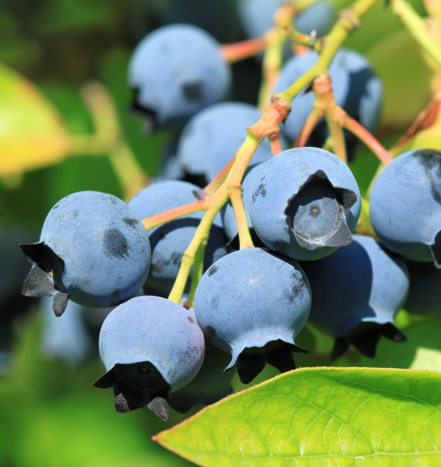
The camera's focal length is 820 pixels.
Input: I'd like to know the distance between the green stem at (196, 273) and the blueberry calyx at (320, 213).
Output: approx. 21mm
Input: Teleop here, how wide is the blueberry at (254, 309) so I can set the jaws?
Output: approx. 15mm
Input: What's the straight distance from the reddish stem at (173, 214) over to the blueberry at (254, 309)?
Output: approx. 20mm
